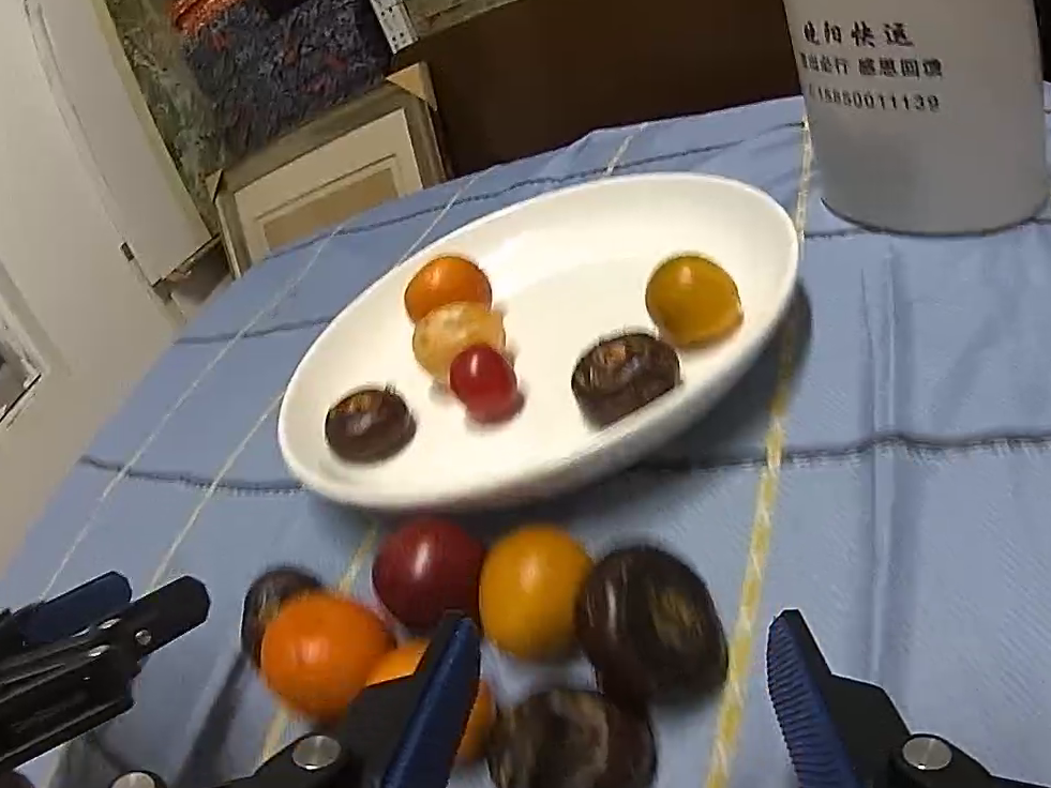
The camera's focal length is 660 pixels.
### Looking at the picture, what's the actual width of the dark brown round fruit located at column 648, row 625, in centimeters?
About 3.8 cm.

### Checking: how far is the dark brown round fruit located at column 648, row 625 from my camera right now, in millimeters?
About 162 mm.

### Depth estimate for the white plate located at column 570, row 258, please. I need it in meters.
About 0.371 m.

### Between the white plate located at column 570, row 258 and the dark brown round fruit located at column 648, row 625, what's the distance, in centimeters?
About 26.5 cm.

